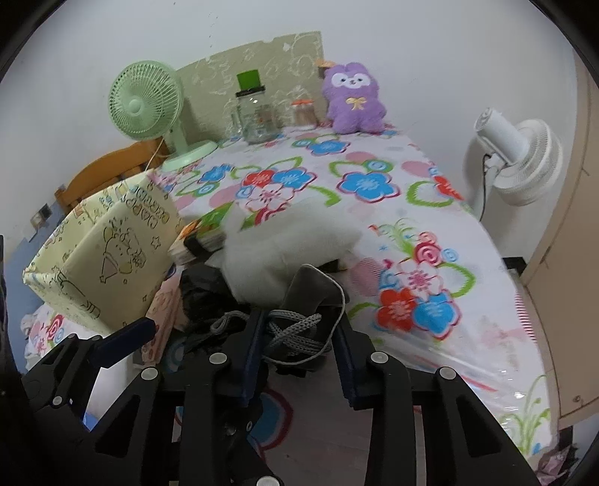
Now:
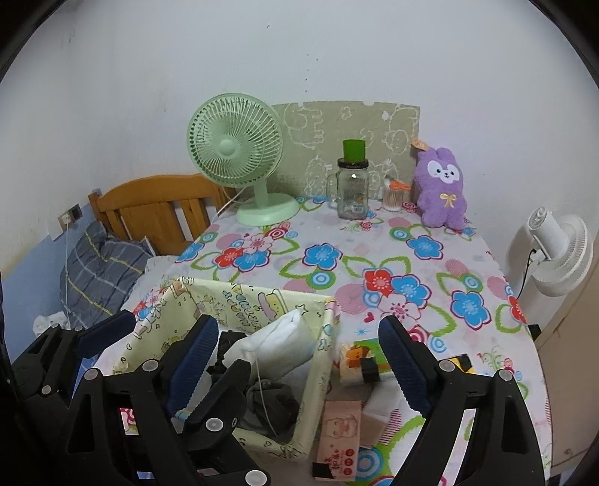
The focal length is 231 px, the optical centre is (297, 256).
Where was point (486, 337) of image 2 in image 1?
[388, 210]
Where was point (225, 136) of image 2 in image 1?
[132, 97]
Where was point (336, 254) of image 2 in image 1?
[228, 168]
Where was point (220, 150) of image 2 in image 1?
[130, 110]
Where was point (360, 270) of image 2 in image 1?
[244, 174]
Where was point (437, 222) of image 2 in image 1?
[348, 127]
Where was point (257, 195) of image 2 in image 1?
[176, 144]
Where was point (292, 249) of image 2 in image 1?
[193, 176]
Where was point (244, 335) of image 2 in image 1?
[114, 232]
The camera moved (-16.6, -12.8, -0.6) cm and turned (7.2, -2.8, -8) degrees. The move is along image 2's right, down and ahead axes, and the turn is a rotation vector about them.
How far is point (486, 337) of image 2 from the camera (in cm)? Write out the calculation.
In image 1: (388, 210)
Lens distortion: too large to triangulate
Estimated depth ≈ 24.1 cm
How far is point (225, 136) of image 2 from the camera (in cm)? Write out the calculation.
In image 1: (132, 97)
Lens distortion: too large to triangulate
Estimated depth ≈ 39.7 cm
